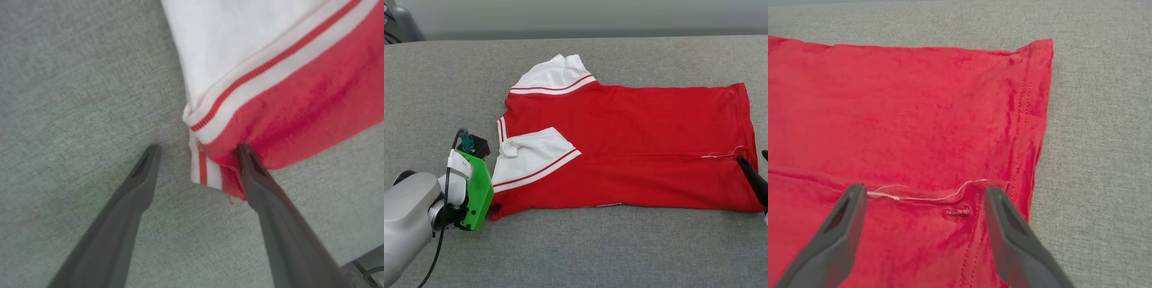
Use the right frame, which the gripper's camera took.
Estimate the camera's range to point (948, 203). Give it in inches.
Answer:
The camera is 6.5 inches from point (948, 203).
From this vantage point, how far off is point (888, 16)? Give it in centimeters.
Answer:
It's 31.6 centimeters away.
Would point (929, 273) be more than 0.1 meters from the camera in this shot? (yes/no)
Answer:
Yes
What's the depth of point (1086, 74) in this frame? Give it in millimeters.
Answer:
About 238 millimeters from the camera.
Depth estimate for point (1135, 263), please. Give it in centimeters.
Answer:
15.6 centimeters.
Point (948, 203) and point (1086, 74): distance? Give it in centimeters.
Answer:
~14.8 centimeters
